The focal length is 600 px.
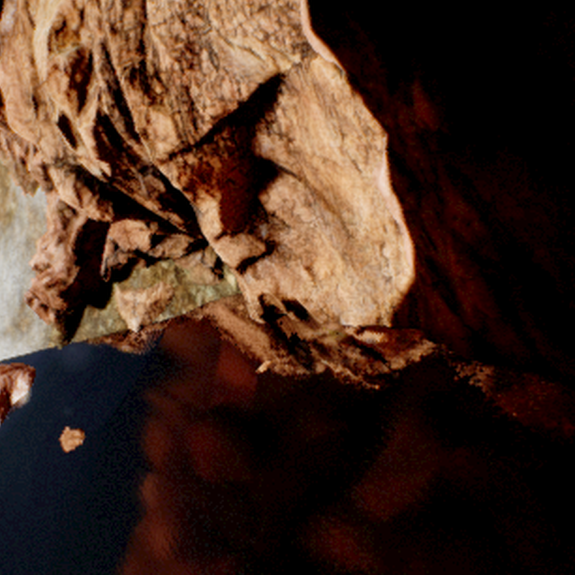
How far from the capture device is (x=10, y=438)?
32.3 ft

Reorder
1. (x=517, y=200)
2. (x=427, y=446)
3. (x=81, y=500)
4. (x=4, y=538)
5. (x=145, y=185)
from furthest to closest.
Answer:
1. (x=4, y=538)
2. (x=81, y=500)
3. (x=145, y=185)
4. (x=427, y=446)
5. (x=517, y=200)

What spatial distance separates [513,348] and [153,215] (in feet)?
14.8

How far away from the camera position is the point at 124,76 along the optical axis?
598cm

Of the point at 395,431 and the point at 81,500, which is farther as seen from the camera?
the point at 81,500

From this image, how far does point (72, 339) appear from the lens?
10425 millimetres

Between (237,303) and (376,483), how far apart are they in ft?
11.3

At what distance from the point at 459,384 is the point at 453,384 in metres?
0.05

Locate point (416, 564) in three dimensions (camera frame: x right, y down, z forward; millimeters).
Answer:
(982, 2172, 4873)

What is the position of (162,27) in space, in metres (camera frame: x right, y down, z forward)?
(-1.22, -2.51, 5.70)

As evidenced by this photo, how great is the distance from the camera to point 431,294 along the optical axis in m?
5.70

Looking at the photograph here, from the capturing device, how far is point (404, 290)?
606 centimetres

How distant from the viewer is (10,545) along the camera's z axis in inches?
320

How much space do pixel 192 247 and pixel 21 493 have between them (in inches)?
181

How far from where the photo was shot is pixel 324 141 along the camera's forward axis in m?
5.72

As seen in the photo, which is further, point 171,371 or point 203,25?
point 171,371

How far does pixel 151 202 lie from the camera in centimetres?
676

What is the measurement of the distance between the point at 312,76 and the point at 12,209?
363 inches

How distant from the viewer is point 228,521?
20.2 ft

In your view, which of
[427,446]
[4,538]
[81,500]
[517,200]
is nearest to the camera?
[517,200]

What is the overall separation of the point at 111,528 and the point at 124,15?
5.84m

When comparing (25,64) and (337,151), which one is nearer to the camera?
(337,151)

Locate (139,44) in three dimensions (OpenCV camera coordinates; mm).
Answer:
(-1503, -2460, 5936)
